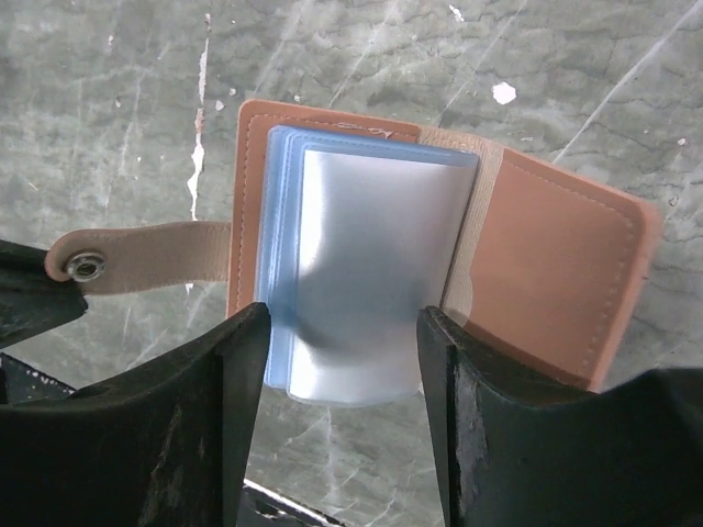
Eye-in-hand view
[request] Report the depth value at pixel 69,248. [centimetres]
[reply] 10.8
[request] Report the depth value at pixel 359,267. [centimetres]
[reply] 14.2
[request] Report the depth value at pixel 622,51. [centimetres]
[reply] 12.8
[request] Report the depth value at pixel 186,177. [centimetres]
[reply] 19.3
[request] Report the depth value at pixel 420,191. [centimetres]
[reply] 13.5
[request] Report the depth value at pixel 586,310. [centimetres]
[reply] 10.4
